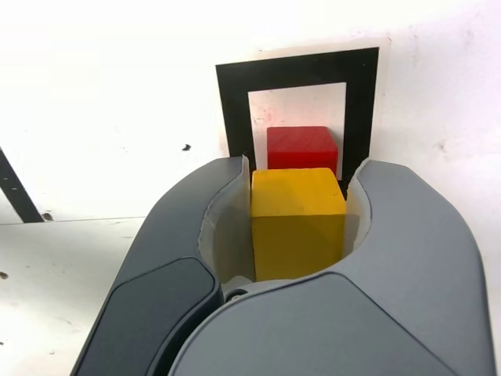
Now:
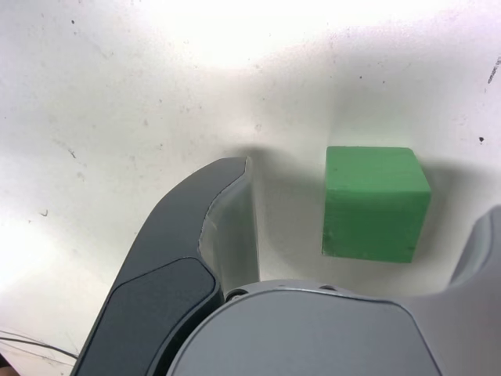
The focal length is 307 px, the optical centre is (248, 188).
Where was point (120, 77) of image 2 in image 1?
[92, 290]
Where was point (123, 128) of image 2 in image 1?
[97, 309]
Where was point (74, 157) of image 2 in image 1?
[70, 324]
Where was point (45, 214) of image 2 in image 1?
[53, 353]
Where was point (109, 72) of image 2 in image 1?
[86, 288]
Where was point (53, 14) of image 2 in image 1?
[53, 270]
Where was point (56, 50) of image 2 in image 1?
[55, 282]
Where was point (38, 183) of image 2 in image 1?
[47, 338]
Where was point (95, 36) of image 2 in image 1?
[76, 276]
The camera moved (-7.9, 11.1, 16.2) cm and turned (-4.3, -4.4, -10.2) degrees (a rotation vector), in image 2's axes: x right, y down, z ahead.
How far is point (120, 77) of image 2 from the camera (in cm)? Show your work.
Same point in image 1: (92, 290)
Lens distortion: small
Without the rotation = (92, 290) rotated by (4.3, 4.4, 10.2) degrees = (110, 237)
Shift in y = 237 - 77 = 160 px
Pixels from centre = 237 - 188 = 49 px
Depth = (focal length * move down - pixels from centre * move ahead) / shift = (307 * 11.1 - 49 * 16.2) / 160 = (3407.7 - 793.8) / 160 = 2613.9 / 160 = 16.3 cm
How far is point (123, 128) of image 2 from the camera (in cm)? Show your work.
Same point in image 1: (97, 309)
Lens distortion: small
Without the rotation = (97, 309) rotated by (4.3, 4.4, 10.2) degrees = (112, 255)
Shift in y = 255 - 128 = 127 px
Pixels from centre = 255 - 188 = 67 px
Depth = (focal length * move down - pixels from centre * move ahead) / shift = (307 * 11.1 - 67 * 16.2) / 127 = (3407.7 - 1085.4) / 127 = 2322.3 / 127 = 18.3 cm
